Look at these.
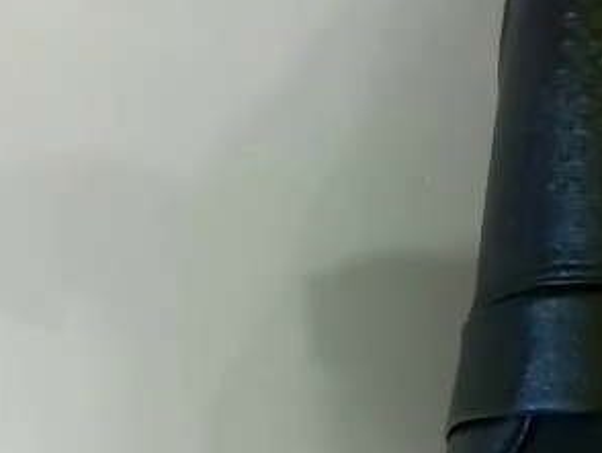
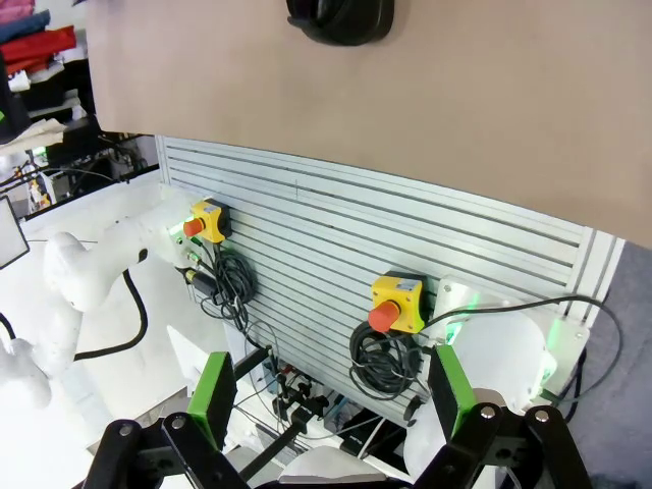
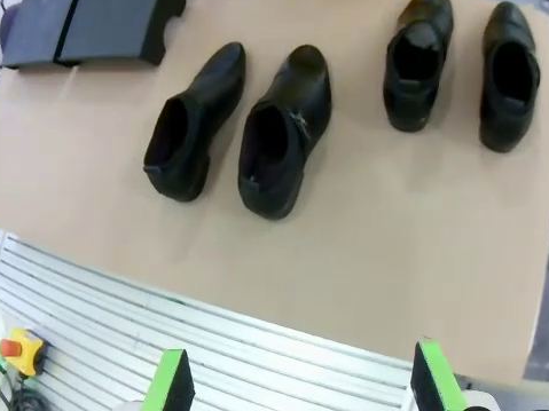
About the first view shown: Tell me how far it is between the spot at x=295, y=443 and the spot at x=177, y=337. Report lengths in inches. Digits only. 2.0
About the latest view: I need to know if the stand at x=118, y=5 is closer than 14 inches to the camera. Nope
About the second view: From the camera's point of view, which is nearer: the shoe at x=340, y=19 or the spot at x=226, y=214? shoe at x=340, y=19
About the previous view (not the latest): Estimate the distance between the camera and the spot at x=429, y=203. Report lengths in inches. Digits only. 20.2
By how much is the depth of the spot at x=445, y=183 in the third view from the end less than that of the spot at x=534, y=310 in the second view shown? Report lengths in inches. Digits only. 10.5
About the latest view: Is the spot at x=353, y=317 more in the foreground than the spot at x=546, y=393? Yep
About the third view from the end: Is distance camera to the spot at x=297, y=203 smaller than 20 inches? Yep
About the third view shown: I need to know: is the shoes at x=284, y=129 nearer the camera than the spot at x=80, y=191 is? Yep
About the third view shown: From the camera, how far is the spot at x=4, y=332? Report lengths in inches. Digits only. 30.5
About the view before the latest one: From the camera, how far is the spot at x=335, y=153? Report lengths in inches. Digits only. 16.1
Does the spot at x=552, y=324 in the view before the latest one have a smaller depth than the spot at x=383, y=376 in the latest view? Yep
